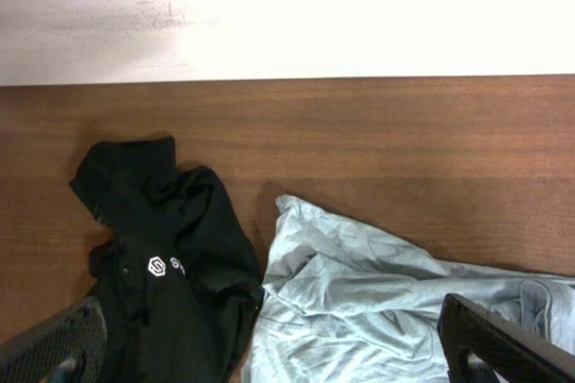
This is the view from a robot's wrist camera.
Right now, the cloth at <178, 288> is 0.312 m from the gripper tips.
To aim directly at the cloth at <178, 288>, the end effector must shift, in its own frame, down.
